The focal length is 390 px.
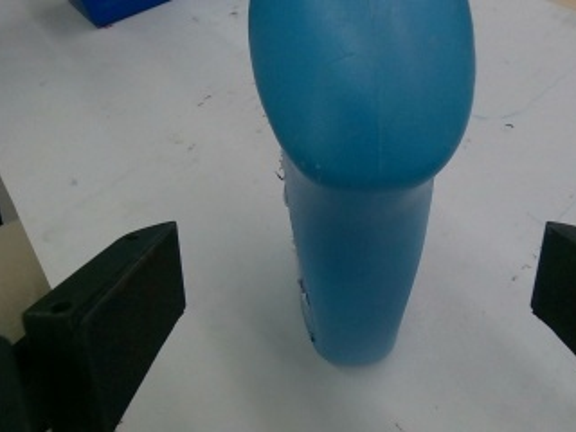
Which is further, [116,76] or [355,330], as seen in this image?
[116,76]

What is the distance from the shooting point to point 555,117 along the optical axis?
0.927 feet

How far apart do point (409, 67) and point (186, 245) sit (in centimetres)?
20.9

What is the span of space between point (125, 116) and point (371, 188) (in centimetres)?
31.4

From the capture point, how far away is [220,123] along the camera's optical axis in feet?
1.063

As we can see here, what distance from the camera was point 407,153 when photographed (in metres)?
0.078

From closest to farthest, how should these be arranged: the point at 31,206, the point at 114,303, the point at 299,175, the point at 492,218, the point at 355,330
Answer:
the point at 114,303
the point at 299,175
the point at 355,330
the point at 492,218
the point at 31,206

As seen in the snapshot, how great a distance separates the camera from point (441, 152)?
0.259ft

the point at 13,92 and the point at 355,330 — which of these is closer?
the point at 355,330

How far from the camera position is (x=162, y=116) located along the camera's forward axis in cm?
33.8

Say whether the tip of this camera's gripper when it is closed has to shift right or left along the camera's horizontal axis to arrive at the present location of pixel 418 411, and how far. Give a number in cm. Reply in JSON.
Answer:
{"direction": "right", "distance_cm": 4.5}

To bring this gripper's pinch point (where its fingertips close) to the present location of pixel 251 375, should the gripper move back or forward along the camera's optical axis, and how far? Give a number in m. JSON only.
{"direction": "forward", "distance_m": 0.093}

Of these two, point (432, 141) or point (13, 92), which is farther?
point (13, 92)

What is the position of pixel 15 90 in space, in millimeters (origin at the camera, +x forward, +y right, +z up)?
(385, -253, 117)

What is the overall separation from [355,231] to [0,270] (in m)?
0.464

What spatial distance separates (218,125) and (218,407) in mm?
211

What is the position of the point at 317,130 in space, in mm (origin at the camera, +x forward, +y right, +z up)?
(79, 6, 17)

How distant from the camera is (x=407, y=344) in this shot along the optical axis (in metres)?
0.202

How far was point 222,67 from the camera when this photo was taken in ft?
1.214

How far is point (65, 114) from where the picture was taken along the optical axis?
355 mm

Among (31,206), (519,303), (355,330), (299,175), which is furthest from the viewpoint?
(31,206)

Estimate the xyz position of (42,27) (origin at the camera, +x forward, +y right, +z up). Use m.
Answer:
(0.455, -0.271, 0.209)

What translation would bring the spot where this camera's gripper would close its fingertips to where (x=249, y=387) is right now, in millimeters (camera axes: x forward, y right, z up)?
(90, -37, -81)

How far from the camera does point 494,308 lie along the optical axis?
206 mm

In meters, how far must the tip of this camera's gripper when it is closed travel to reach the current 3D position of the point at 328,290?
0.029

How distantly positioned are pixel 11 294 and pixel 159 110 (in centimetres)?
26.1

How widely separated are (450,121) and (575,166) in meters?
0.242
